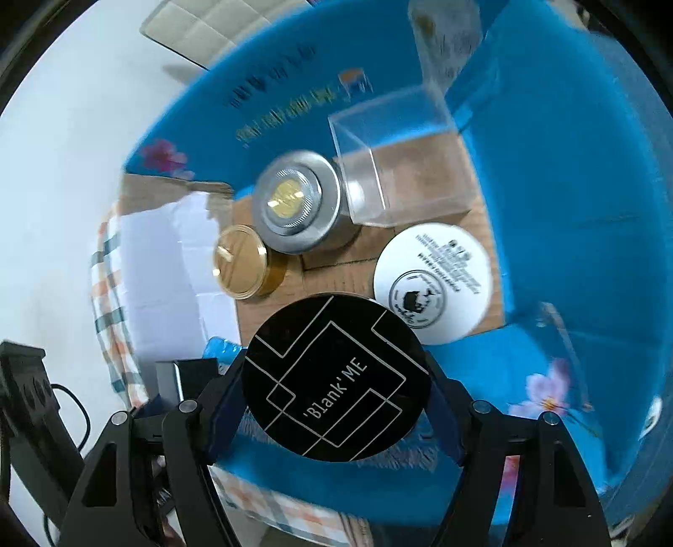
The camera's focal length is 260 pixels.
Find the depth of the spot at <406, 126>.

About 6.9 inches

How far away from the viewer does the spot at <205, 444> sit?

About 2.4 inches

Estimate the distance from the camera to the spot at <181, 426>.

About 2.4 inches

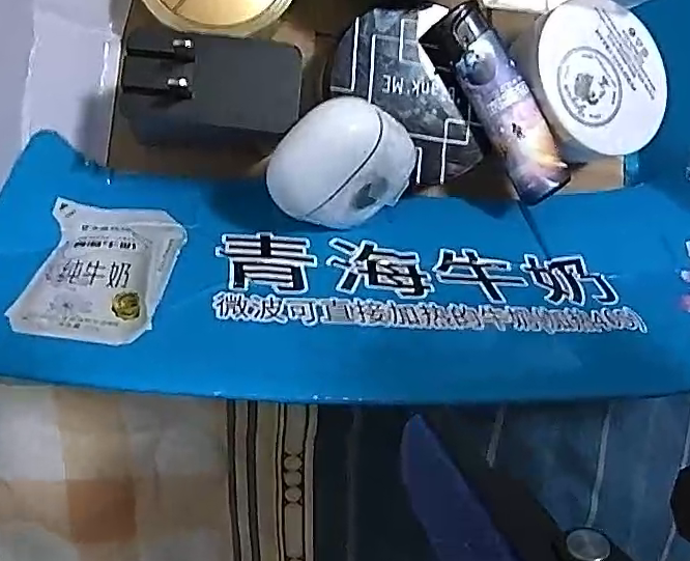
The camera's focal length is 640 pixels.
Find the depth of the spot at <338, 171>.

About 7.4 inches

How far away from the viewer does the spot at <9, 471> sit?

About 9.1 inches

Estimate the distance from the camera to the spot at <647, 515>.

About 13.0 inches

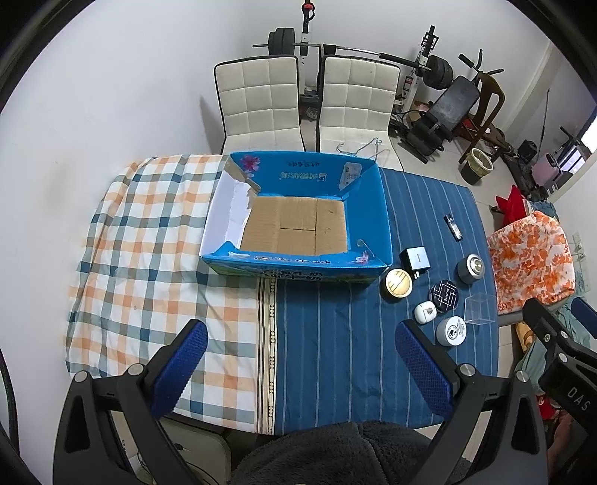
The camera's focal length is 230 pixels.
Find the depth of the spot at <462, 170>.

About 64.3 inches

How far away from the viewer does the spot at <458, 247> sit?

About 20.9 inches

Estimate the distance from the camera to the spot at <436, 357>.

About 3.0 inches

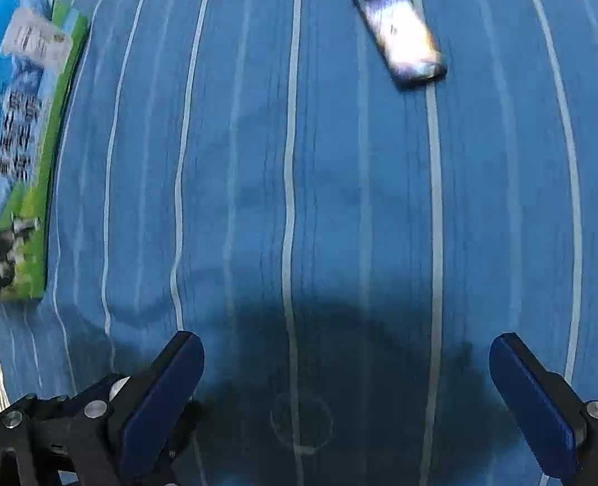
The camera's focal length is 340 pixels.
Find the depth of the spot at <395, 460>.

About 5.7 inches

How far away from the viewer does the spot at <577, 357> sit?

About 4.5 inches

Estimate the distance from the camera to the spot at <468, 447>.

About 5.3 inches

